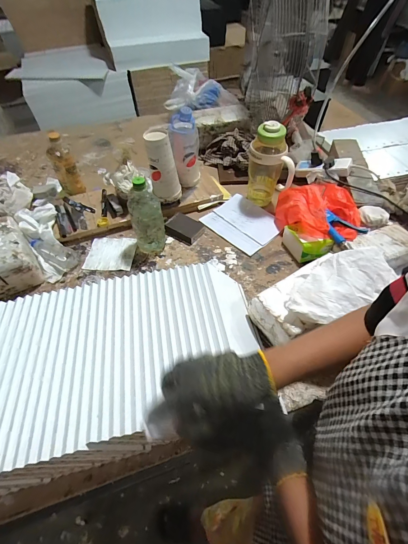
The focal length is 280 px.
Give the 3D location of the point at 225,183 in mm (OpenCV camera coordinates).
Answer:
(71, -300, 943)

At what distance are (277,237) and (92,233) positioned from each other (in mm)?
525

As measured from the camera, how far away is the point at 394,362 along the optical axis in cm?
25.3

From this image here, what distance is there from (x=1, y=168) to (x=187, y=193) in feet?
2.316

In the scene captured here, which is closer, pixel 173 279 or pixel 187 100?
pixel 173 279

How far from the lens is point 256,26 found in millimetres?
955

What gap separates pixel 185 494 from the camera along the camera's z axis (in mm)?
1019

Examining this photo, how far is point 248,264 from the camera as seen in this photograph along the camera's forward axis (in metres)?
0.724

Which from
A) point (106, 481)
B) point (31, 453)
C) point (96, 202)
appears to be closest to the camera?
point (31, 453)

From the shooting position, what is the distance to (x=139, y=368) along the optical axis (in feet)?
1.529

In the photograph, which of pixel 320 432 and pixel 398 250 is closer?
pixel 320 432

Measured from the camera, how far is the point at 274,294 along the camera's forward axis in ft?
1.771

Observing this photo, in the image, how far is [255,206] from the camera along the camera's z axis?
33.42 inches

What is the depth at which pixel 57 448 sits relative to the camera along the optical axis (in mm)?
379

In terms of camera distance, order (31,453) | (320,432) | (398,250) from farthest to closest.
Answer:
(398,250) > (31,453) > (320,432)

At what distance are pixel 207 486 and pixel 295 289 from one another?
92.8 cm

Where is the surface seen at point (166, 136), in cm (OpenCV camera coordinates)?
(-9.4, -33.7, 69.3)

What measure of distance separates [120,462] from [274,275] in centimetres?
49.8

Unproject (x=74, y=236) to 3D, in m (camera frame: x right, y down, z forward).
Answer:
(-0.362, -0.098, 0.776)

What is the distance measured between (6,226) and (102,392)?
0.530 meters

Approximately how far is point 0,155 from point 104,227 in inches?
24.86

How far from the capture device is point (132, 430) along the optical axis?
389 millimetres

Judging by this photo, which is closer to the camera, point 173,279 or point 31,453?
point 31,453
